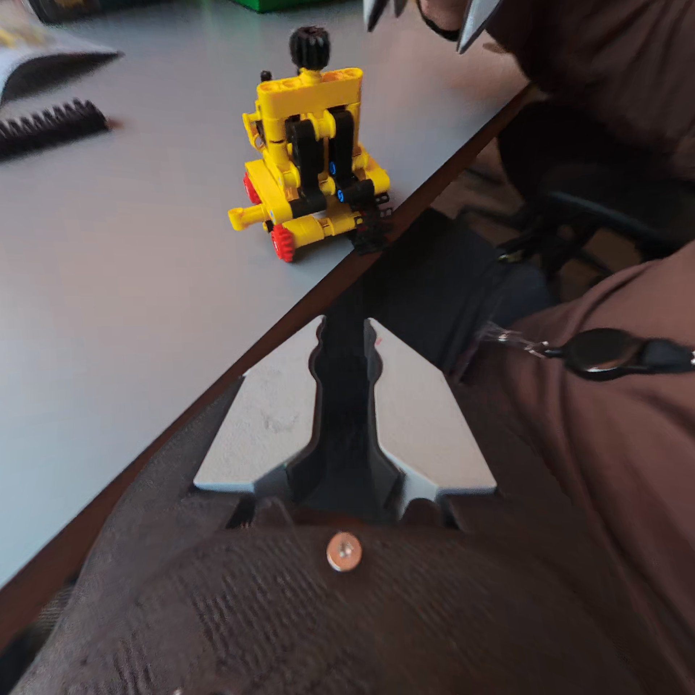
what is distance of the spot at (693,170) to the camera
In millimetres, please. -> 261 mm
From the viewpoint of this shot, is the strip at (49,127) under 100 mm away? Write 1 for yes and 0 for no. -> 0
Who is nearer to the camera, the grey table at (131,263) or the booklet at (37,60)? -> the grey table
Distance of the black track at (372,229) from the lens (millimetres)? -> 153 mm
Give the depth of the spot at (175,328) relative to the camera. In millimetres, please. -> 131 mm
